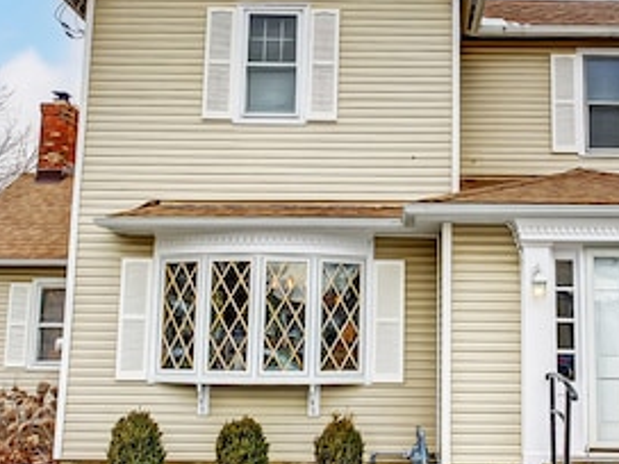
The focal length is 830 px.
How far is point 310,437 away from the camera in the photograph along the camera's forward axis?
8.99 metres

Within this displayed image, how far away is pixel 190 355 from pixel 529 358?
3564mm

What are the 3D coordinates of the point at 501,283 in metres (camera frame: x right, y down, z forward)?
(1.94, 0.51, 8.18)

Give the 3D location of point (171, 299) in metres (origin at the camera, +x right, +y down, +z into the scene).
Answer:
(-1.45, 0.71, 9.21)

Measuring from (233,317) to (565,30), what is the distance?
5270mm

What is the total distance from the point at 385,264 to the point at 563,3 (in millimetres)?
5123

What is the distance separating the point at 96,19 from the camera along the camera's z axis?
9.84m

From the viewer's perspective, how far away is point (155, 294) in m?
9.26

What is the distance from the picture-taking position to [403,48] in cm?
936

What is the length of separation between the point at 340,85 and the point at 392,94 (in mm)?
608

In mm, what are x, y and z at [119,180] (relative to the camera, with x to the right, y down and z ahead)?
(-2110, -593, 9640)

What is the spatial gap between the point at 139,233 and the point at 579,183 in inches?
189

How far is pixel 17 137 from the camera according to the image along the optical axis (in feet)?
67.5

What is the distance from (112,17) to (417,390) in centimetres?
551

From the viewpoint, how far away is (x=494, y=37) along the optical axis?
33.5 ft

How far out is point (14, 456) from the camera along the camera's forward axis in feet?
34.0

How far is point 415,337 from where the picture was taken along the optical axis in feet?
29.7

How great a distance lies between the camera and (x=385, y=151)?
9.28 metres
